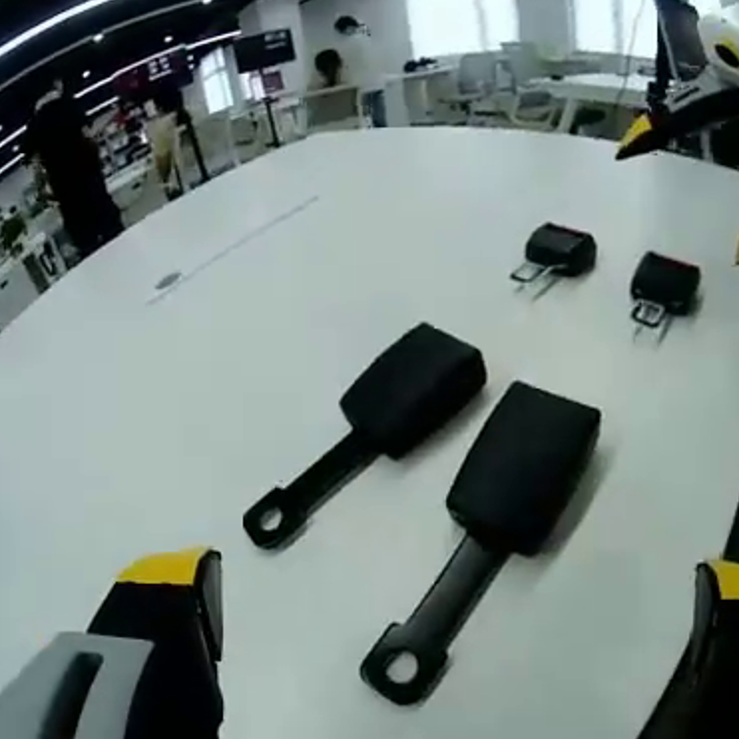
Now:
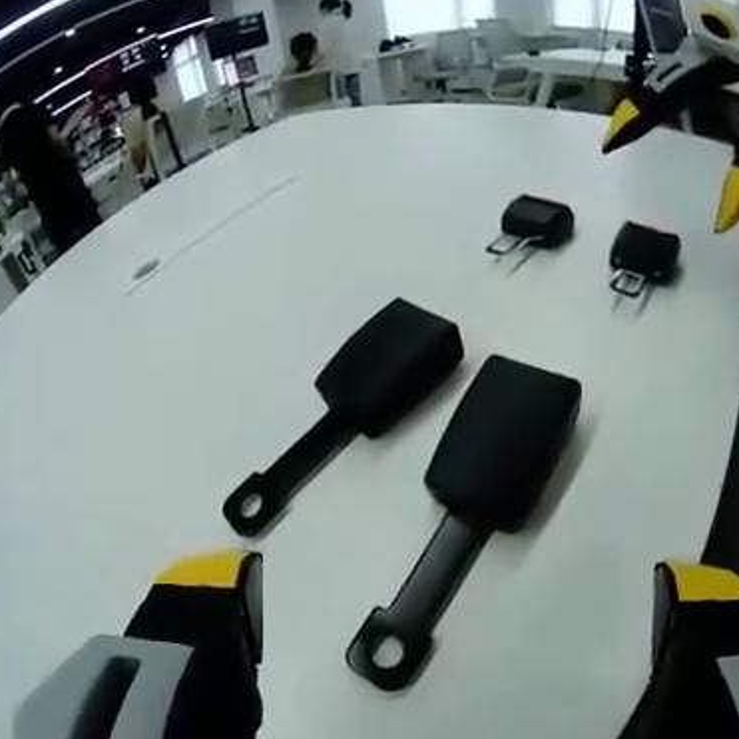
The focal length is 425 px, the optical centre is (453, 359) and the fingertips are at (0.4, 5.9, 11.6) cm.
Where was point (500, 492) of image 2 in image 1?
[520, 516]
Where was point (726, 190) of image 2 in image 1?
out of view
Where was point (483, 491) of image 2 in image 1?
[502, 514]
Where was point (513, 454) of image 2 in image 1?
[534, 480]
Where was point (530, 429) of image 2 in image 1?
[550, 455]
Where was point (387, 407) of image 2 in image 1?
[410, 429]
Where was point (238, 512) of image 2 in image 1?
[257, 525]
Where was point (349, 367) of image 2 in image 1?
[373, 388]
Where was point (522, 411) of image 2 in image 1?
[543, 437]
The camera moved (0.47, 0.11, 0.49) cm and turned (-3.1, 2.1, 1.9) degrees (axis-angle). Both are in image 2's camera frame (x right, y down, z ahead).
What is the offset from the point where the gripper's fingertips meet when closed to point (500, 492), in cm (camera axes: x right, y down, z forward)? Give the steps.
In image 1: (520, 516)
Lens distortion: small
Without the rotation = (520, 516) rotated by (3.1, -2.1, -1.9) degrees = (508, 488)
Disparity in x = 508 − 500 = 8 px, too small to triangulate
Depth by eye ≈ 16.9 cm
Right of the camera ≈ 2.0 cm
Down from the camera ≈ 5.5 cm
From the fingertips = (right, down, depth) − fingertips = (2.0, 5.5, 16.9) − (0.4, 5.9, 11.6) = (1.6, -0.4, 5.3) cm
If I closed now, would that point be between the fingertips? no
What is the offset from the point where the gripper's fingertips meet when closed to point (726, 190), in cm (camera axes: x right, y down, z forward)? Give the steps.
In image 1: out of view, so can't triangulate
Depth by eye ≈ 21.8 cm
Right of the camera ≈ 17.6 cm
Down from the camera ≈ -10.9 cm
From the fingertips = (right, down, depth) − fingertips = (17.6, -10.9, 21.8) − (0.4, 5.9, 11.6) = (17.2, -16.8, 10.2) cm
If I closed now, would that point be between the fingertips? no
